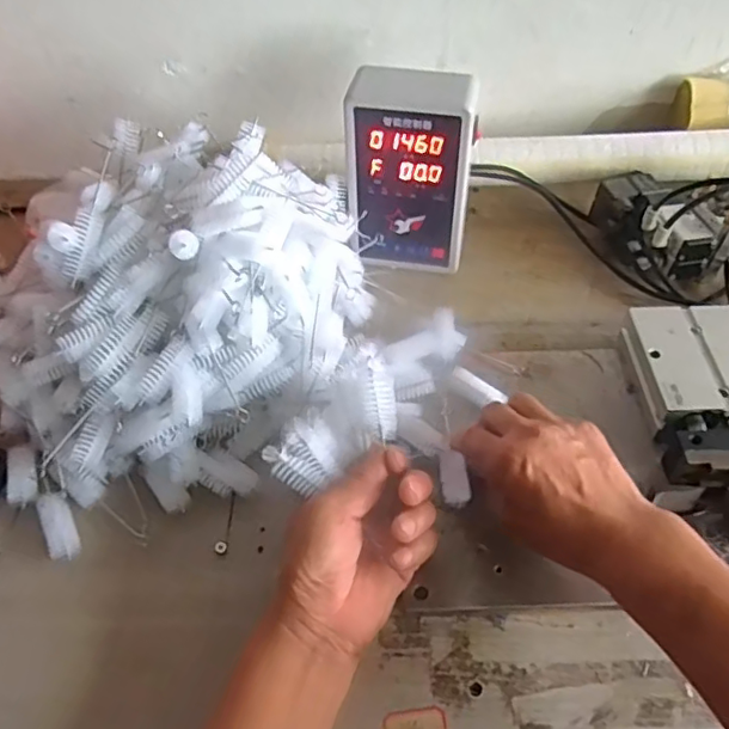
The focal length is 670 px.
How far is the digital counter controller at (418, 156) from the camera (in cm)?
61.1
